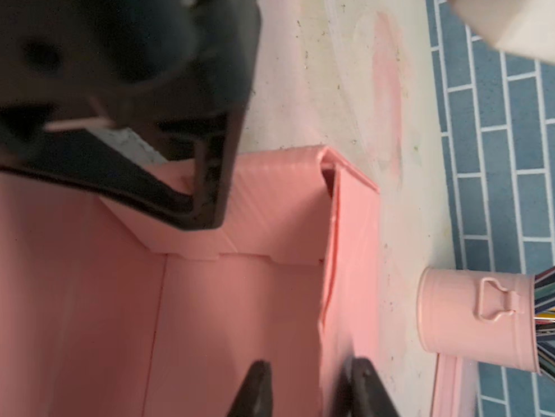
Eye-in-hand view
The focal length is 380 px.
What is the Euclidean distance from the gripper fingertips to the pencil cup at x=473, y=308? Give it in centimeters. Approx. 37.0 centimetres
